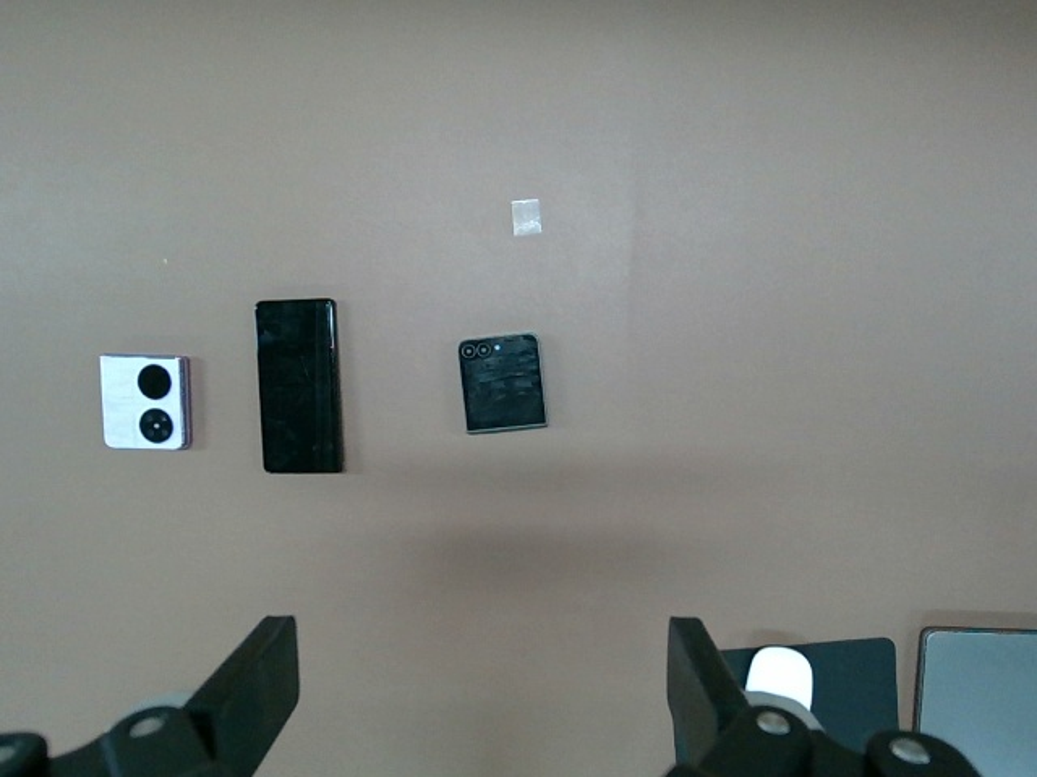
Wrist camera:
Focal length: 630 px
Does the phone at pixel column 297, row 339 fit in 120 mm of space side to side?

Yes.

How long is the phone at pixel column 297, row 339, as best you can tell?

Approx. 154 mm.

